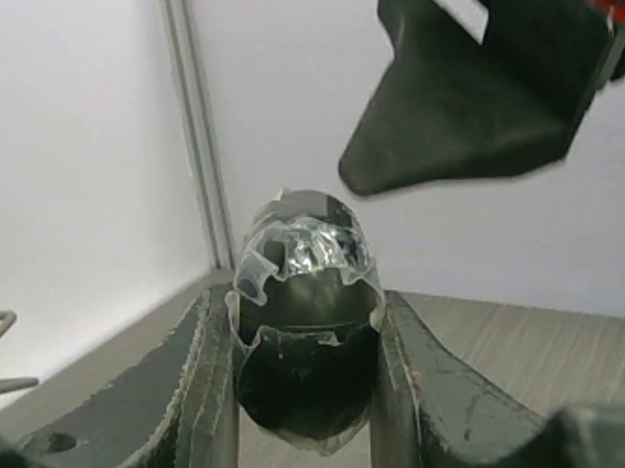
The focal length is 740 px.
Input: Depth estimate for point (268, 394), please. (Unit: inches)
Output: 4.5 inches
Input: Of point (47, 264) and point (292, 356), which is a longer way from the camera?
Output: point (47, 264)
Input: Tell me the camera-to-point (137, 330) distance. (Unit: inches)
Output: 35.2 inches
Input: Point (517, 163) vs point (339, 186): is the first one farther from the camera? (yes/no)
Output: no
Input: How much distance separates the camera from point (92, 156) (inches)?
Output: 34.5 inches
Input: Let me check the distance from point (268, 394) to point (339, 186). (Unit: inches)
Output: 32.4 inches
